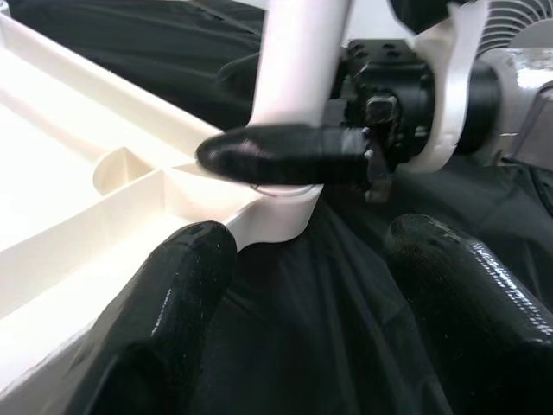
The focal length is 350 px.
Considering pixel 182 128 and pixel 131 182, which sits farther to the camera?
pixel 182 128

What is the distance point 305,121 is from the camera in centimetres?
13.6

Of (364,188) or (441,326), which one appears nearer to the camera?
(441,326)

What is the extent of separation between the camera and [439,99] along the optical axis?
0.456 feet

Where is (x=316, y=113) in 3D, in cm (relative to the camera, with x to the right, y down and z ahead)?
(1.5, -3.7, 13.9)

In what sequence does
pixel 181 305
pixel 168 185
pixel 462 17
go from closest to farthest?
pixel 181 305
pixel 462 17
pixel 168 185

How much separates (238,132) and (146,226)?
7.0 centimetres

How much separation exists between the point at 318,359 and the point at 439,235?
0.301 ft

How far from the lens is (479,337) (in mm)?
62

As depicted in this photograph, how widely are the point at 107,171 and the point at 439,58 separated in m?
0.163

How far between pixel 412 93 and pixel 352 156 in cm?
3.8

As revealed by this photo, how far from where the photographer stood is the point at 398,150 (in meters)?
0.149

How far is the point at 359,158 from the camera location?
13.2 cm

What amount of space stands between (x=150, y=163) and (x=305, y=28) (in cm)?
10.7

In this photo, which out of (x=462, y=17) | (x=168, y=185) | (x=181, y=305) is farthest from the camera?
(x=168, y=185)

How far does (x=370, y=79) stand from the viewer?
14.3 centimetres

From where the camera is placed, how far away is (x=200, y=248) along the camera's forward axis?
0.079 m

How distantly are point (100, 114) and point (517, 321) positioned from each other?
232mm

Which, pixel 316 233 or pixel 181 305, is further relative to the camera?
pixel 316 233

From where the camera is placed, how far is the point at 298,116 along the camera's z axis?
0.445 feet

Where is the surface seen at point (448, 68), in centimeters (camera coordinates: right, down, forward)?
(6.5, -5.3, 13.4)

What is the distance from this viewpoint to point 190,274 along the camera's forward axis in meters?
0.073

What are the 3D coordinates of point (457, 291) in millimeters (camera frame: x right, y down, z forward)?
(34, 16, 67)
